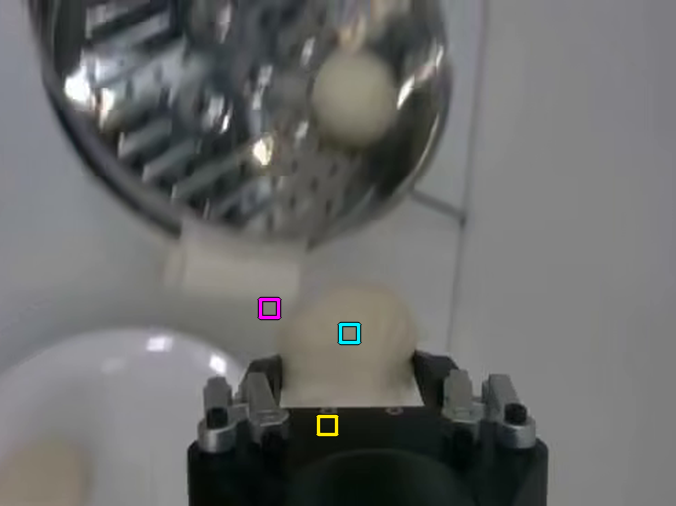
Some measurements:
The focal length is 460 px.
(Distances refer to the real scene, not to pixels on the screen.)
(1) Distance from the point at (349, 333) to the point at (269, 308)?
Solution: 30 centimeters
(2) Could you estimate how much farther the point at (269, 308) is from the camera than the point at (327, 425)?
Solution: 35 centimeters
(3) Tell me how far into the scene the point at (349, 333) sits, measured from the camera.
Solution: 22 centimeters
